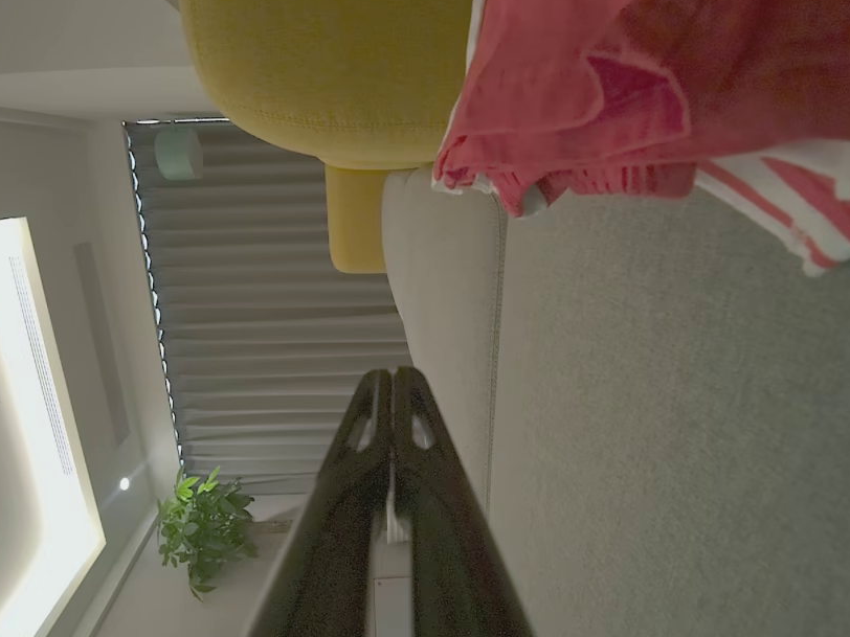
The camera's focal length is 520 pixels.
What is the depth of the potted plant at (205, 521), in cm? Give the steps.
Real size ≈ 69.5 cm
Edge pixels: (162, 556), (242, 493)
Apparent size = sqrt((242 - 162)^2 + (556 - 493)^2) = 102 px
Depth = focal length * real size / apparent size = 520 * 69.5 / 102 = 354.3 cm
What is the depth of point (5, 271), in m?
2.597
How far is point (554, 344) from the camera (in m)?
0.290
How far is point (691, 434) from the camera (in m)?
0.177
